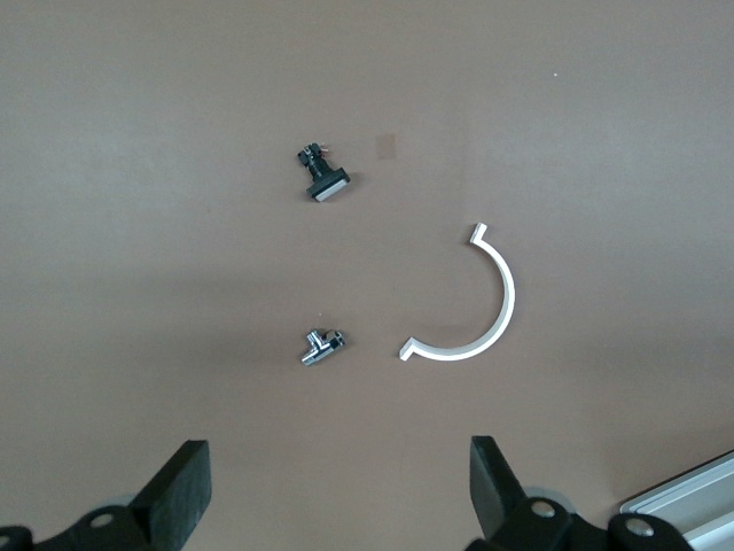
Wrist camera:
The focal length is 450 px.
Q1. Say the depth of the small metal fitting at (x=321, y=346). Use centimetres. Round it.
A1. Maybe 56 centimetres.

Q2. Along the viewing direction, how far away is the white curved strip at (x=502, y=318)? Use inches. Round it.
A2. The depth is 22 inches.

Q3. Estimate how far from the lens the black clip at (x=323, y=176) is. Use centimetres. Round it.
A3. That's 52 centimetres.

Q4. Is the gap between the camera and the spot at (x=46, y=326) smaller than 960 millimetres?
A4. yes

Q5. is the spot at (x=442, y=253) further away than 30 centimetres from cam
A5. yes

